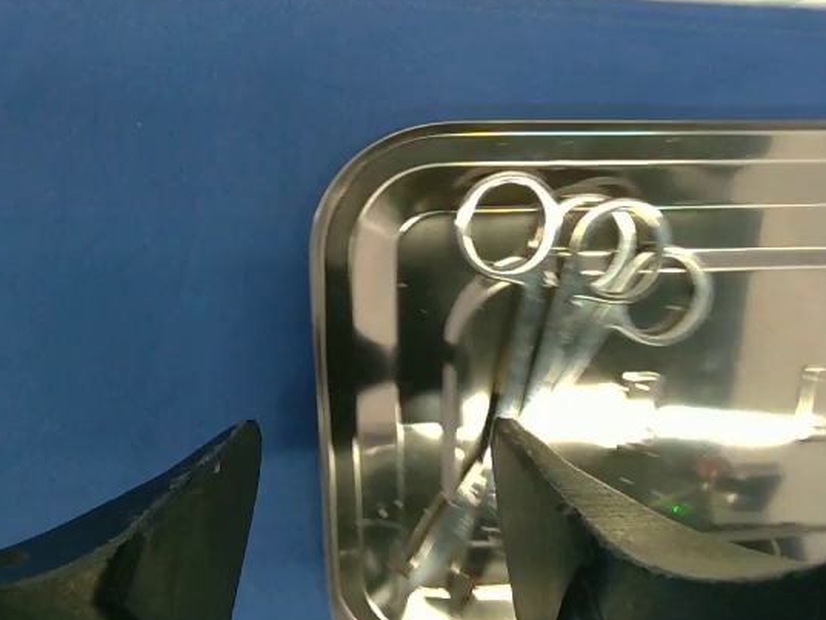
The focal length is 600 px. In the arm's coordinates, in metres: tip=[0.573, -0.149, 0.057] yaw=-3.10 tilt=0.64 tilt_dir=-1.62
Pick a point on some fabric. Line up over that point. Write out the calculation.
Fabric: pixel (129, 145)
Where the gripper would land: (376, 394)
Gap right in the picture ≈ -0.063 m
Gap up in the picture ≈ 0.069 m
Picture right, in the arm's axes = (cos(yaw), sin(yaw)) = (cos(-3.10), sin(-3.10)) = (-0.999, -0.042)
Picture up, in the arm's axes = (-sin(yaw), cos(yaw)) = (0.042, -0.999)
Move = gap right · picture right + gap up · picture up = -0.063 · (-0.999, -0.042) + 0.069 · (0.042, -0.999) = (0.066, -0.066) m
Target = tip + move = (0.573, -0.149) + (0.066, -0.066) = (0.639, -0.215) m
Distance to move = √(0.066² + (-0.066)²) = 0.093 m
Already lined up (within 0.02 m)? 0.093 ≥ 0.02, so no
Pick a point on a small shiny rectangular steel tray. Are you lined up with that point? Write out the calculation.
Small shiny rectangular steel tray: pixel (776, 394)
Where the gripper would land: (376, 394)
Gap right in the picture ≈ 0.124 m
Gap up in the picture ≈ -0.003 m
Picture right, in the arm's axes = (cos(yaw), sin(yaw)) = (cos(-3.10), sin(-3.10)) = (-0.999, -0.042)
Picture up, in the arm's axes = (-sin(yaw), cos(yaw)) = (0.042, -0.999)
Move = gap right · picture right + gap up · picture up = 0.124 · (-0.999, -0.042) + (-0.003) · (0.042, -0.999) = (-0.124, -0.002) m
Target = tip + move = (0.573, -0.149) + (-0.124, -0.002) = (0.449, -0.151) m
Distance to move = √((-0.124)² + (-0.002)²) = 0.124 m
Lined up (within 0.02 m)? 0.124 ≥ 0.02, so no
